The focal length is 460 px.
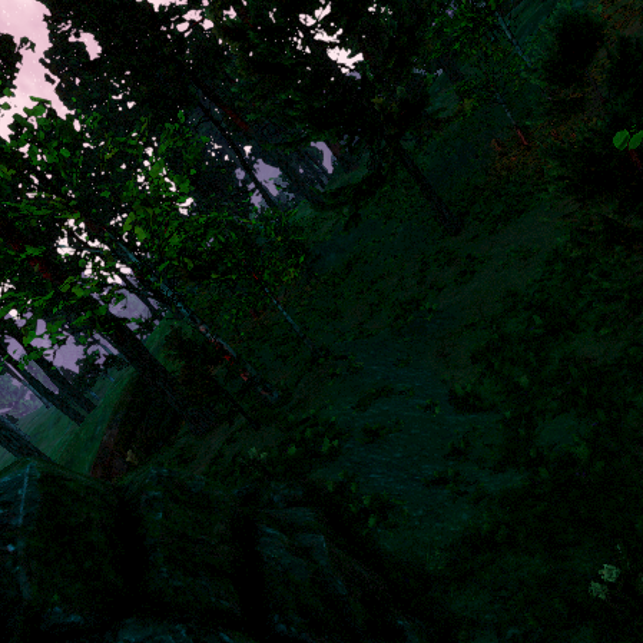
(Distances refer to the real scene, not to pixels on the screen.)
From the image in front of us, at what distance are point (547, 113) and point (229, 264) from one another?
29.3ft

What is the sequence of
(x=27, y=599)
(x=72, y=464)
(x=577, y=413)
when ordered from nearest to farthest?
(x=27, y=599)
(x=577, y=413)
(x=72, y=464)

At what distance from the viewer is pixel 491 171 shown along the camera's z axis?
21984 millimetres

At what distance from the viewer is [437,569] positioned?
6.58 meters

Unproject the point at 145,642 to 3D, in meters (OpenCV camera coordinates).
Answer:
(-1.45, 2.70, 4.28)

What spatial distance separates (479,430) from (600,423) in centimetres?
300

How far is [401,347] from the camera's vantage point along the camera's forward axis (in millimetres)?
15754

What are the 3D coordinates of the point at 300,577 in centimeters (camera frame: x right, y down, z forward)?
(-21, 292, 553)

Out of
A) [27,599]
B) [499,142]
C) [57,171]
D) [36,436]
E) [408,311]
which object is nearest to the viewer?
[27,599]

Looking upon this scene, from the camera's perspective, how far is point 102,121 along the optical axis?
2457 inches

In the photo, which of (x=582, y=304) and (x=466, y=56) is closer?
(x=582, y=304)

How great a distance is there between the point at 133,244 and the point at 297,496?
11221 mm

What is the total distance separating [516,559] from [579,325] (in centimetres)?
722

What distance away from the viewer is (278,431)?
490 inches

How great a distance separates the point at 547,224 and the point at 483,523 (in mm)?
12594

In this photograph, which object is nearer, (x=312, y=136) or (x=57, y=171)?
(x=312, y=136)

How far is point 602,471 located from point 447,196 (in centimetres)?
1962

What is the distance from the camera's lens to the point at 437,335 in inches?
617

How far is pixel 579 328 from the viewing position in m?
11.2

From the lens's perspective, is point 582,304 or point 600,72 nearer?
point 582,304

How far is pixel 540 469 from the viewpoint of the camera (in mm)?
7059

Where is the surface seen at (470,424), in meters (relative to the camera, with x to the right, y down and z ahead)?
(3.42, 2.32, 10.27)

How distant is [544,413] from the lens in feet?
31.5
